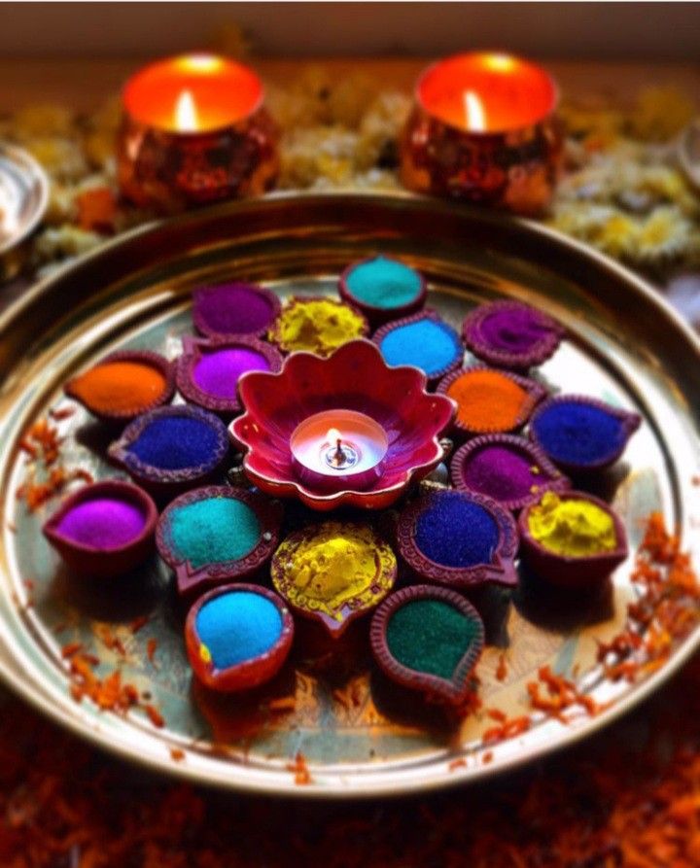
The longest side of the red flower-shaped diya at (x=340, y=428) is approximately 9.1 cm.
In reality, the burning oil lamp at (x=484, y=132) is 7.4 cm wide.
